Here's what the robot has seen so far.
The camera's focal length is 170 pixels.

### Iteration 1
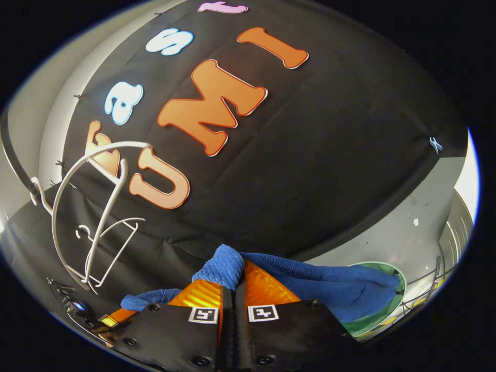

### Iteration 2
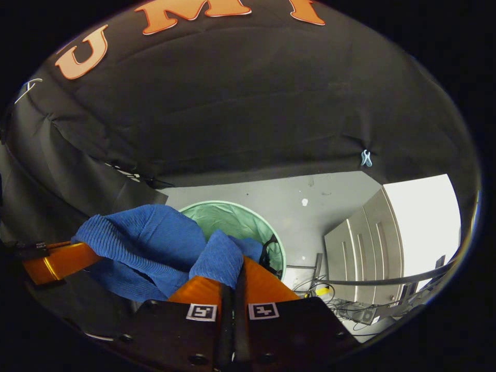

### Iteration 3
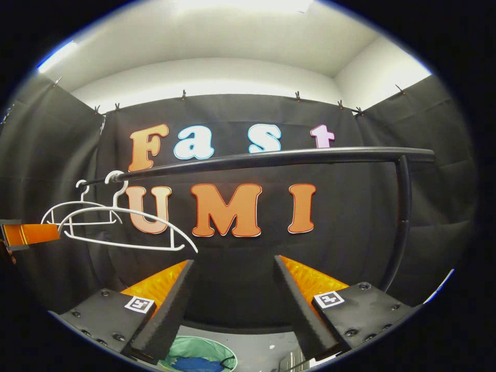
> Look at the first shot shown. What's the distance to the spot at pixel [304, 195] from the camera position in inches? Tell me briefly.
About 29.7 inches.
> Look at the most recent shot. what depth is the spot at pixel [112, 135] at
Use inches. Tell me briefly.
Roughly 29.5 inches.
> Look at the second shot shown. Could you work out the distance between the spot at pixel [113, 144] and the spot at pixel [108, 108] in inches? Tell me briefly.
~9.5 inches
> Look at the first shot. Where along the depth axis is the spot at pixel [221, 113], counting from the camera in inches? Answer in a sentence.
I'd say 22.7 inches.
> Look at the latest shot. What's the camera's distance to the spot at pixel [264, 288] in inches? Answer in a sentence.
The camera is 32.9 inches from the spot at pixel [264, 288].
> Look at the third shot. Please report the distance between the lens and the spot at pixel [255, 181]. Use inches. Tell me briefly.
Close to 35.7 inches.
